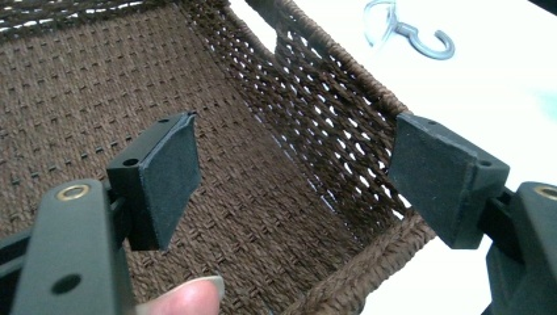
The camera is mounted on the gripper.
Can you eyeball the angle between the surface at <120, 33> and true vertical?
89 deg
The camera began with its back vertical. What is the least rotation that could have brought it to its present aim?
57 deg
